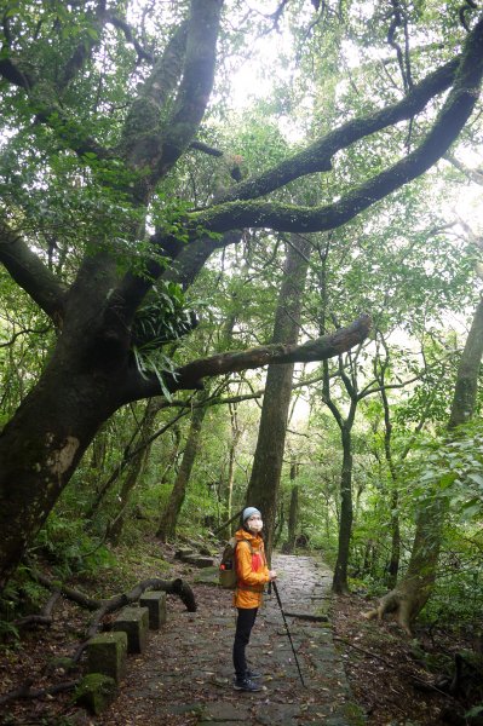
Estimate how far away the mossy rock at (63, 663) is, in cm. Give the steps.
Endpoints: (48, 664), (76, 666)
Real size ≈ 25.9 cm
Size in pixels = √((76 - 48)² + (666 - 664)²) = 28 px
Focal length ≈ 510 px
Distance from the camera = focal length × real size / size in pixels = 510 × 25.9 / 28 = 471.8 cm
